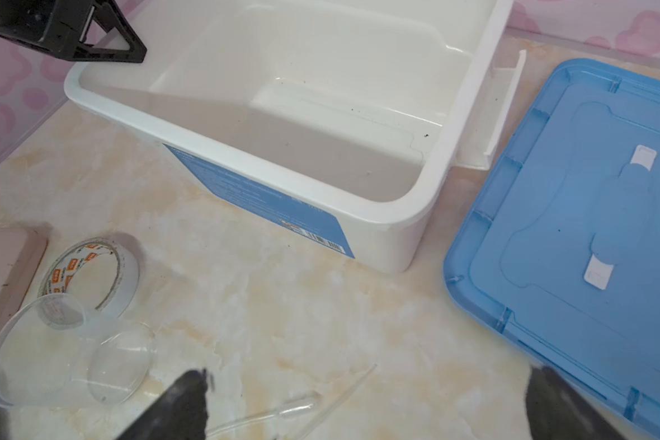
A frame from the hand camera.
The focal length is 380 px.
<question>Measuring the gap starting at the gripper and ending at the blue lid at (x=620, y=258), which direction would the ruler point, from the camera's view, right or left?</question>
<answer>right</answer>
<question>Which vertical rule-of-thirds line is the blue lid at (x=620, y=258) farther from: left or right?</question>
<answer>left</answer>
